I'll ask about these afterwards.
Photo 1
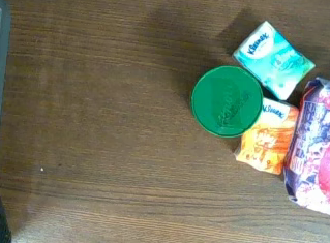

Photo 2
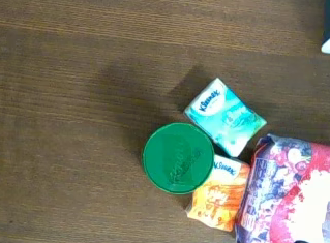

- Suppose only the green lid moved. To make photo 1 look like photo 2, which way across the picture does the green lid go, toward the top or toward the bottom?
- toward the bottom
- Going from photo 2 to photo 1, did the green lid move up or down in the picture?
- up
